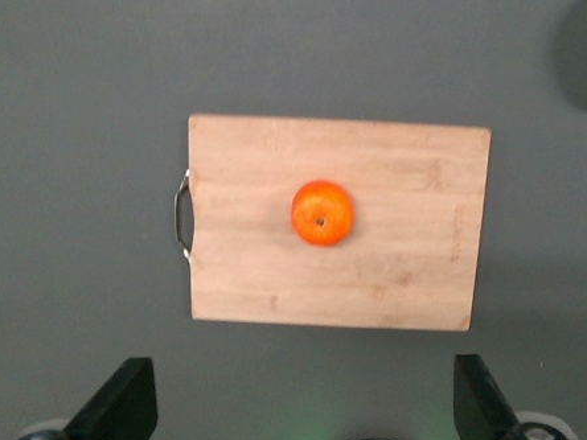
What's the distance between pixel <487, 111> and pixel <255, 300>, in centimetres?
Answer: Looks like 34.3 centimetres.
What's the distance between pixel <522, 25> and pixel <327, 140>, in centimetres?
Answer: Looks like 24.6 centimetres.
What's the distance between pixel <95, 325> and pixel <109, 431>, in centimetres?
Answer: Looks like 56.3 centimetres.
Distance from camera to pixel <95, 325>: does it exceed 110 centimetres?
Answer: Nope
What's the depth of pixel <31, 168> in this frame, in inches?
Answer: I'd say 24.0 inches.
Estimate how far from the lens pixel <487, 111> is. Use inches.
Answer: 21.6 inches.
